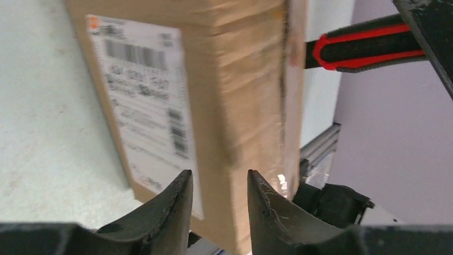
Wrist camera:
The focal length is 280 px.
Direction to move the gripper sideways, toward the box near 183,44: left.
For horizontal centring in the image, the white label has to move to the right.
